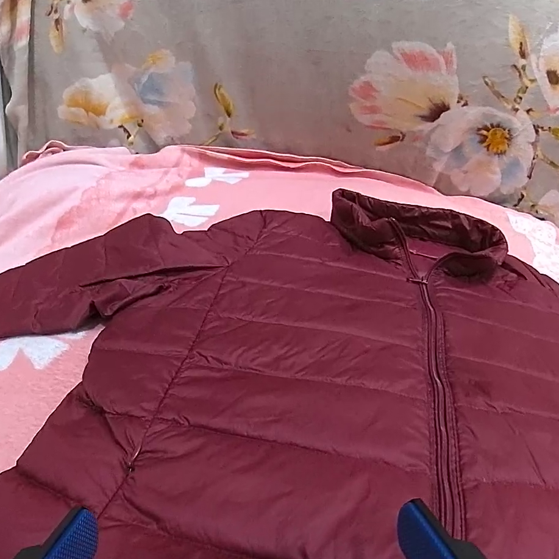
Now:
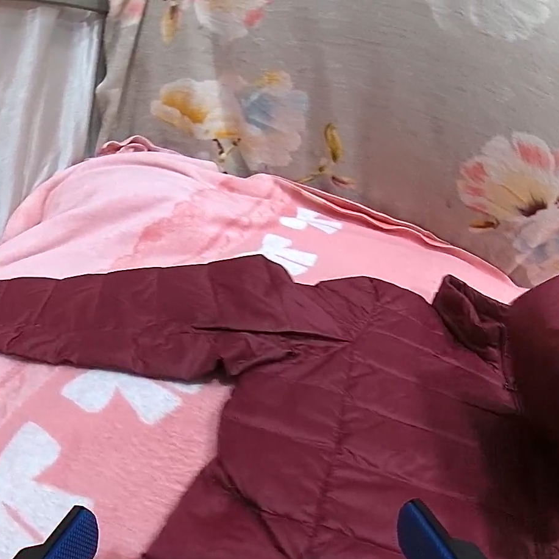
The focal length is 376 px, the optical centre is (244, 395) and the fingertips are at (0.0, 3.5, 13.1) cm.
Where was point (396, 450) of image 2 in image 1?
[253, 346]
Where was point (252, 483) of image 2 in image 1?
[101, 392]
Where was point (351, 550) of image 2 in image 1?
[183, 435]
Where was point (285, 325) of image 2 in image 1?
[159, 265]
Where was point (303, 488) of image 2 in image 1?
[146, 389]
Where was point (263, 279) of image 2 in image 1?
[144, 232]
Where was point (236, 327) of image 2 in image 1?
[114, 277]
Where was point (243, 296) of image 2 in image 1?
[126, 251]
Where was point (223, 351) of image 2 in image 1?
[98, 297]
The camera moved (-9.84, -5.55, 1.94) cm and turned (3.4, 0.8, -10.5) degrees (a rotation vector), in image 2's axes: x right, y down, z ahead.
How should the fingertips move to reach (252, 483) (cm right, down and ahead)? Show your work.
Match in image 1: (101, 392)
Lens distortion: small
Without the rotation = (101, 392) rotated by (-3.4, -0.8, 10.5) degrees = (96, 388)
Parallax in x = 96 − 252 = -156 px
Pixels from centre = 96 − 244 = -148 px
Depth = (focal length × move right − pixels from centre × move ahead) / parallax = (376 × (-9.84) − (-148) × 1.94) / (-156) = (-3699.84 − (-287.12)) / (-156) = -3412.72 / (-156) = 21.9 cm
Right of the camera = (x − centre x) × depth / focal length = (252 − 244) × 21.9 / 376 = 0.5 cm
Down from the camera = (y − centre y) × depth / focal length = (483 − 395) × 21.9 / 376 = 5.1 cm
From the fingertips = (right, down, depth) − fingertips = (0.5, 5.1, 21.9) − (0.0, 3.5, 13.1) = (0.5, 1.6, 8.8) cm
Between the fingers? no
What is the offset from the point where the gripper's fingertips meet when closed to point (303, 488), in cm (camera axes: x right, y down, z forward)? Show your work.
Match in image 1: (146, 389)
Lens distortion: small
Without the rotation = (146, 389) rotated by (-3.4, -0.8, 10.5) degrees = (141, 393)
Parallax in x = 141 − 303 = -162 px
Pixels from centre = 141 − 244 = -103 px
Depth = (focal length × move right − pixels from centre × move ahead) / parallax = (376 × (-9.84) − (-103) × 1.94) / (-162) = (-3699.84 − (-199.82)) / (-162) = -3500.02 / (-162) = 21.6 cm
Right of the camera ≈ 3.5 cm
Down from the camera ≈ 5.5 cm
From the fingertips = (right, down, depth) − fingertips = (3.5, 5.5, 21.6) − (0.0, 3.5, 13.1) = (3.5, 2.0, 8.5) cm
Between the fingers? no
